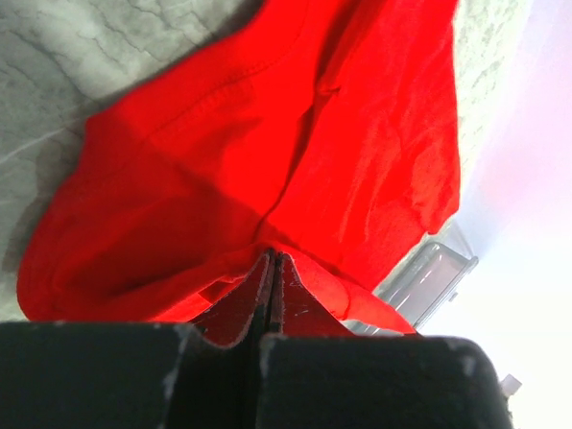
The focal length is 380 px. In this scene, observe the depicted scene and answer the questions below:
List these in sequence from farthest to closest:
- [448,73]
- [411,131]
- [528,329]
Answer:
1. [528,329]
2. [411,131]
3. [448,73]

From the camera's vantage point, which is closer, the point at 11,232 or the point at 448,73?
the point at 11,232

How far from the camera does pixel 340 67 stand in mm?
177

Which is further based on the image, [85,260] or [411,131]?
[411,131]

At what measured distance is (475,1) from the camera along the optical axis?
10.21 inches

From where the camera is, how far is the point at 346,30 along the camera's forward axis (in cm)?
17.1

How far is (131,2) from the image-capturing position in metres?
0.114

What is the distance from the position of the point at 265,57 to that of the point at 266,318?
111 mm

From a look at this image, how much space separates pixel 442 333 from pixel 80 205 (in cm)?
104.3

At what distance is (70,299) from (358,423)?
16.4 centimetres

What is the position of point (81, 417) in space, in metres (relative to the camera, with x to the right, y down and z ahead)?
(-0.016, 0.016, 0.030)

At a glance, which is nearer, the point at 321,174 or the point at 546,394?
the point at 321,174

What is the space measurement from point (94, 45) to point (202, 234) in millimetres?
108

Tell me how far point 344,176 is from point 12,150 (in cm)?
20.1

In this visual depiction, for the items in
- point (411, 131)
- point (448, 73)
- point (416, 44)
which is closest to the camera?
point (416, 44)

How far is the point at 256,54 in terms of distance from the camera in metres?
0.149

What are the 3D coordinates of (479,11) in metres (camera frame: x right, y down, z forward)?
(0.143, -0.150, 0.272)

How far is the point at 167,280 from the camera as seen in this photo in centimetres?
18.4

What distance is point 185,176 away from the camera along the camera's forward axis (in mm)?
168

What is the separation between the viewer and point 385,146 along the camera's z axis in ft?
0.949

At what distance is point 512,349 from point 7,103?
1.119 m

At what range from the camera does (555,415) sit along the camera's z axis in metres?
0.861

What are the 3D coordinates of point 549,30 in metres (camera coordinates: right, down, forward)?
(0.241, -0.168, 0.336)
